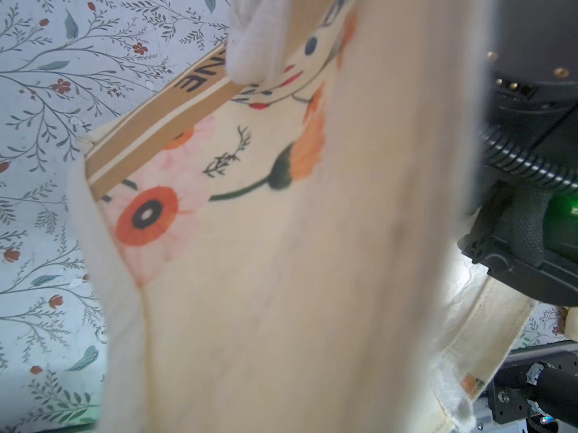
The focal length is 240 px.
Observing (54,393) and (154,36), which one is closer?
(54,393)

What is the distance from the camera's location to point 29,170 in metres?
0.24

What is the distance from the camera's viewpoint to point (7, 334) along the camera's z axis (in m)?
0.22

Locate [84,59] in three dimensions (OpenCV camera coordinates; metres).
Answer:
(-0.226, -0.163, 0.265)

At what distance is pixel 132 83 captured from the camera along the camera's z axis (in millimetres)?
275

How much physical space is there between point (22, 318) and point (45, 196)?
0.359 ft

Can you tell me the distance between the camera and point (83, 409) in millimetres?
229

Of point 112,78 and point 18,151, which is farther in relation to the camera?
point 112,78

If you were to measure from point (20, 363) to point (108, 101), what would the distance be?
255 millimetres

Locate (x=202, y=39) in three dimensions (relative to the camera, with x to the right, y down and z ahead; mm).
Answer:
(-109, -210, 304)

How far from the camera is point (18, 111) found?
242mm

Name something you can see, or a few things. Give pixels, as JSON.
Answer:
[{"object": "tan band", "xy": [154, 141]}]

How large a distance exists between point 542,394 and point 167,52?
0.68 m

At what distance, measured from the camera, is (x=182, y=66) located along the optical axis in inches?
11.57

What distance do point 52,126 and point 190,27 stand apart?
189 mm

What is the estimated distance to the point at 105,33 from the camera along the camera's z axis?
0.27 metres

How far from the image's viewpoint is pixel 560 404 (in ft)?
1.13

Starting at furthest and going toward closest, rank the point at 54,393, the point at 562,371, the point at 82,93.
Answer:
the point at 562,371
the point at 82,93
the point at 54,393
